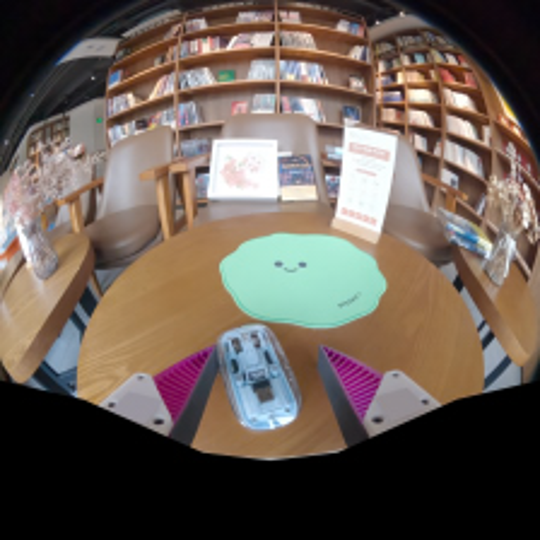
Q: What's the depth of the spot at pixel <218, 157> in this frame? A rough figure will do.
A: Somewhere near 0.81 m.
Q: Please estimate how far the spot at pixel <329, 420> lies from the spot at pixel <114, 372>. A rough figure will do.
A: Around 0.23 m.
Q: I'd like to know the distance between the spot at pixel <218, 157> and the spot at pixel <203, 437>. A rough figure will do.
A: Estimated: 0.95 m.
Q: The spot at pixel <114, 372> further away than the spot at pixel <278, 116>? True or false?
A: false
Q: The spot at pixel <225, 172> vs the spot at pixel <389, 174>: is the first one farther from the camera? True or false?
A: true
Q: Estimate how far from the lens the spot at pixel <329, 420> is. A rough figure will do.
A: Looks like 0.15 m.
